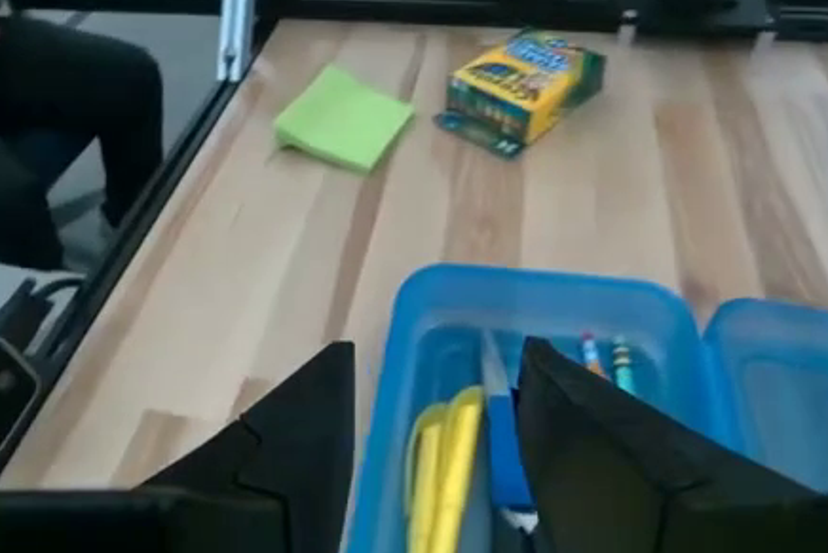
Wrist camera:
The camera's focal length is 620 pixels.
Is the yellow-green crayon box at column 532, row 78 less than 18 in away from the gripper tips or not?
yes
